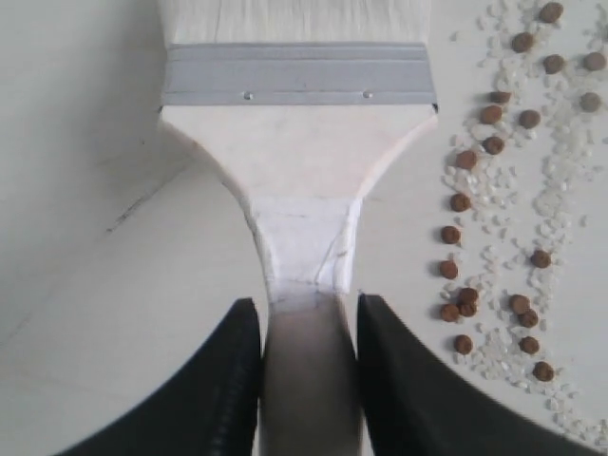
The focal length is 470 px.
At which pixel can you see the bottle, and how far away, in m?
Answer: not in this picture
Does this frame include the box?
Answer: nope
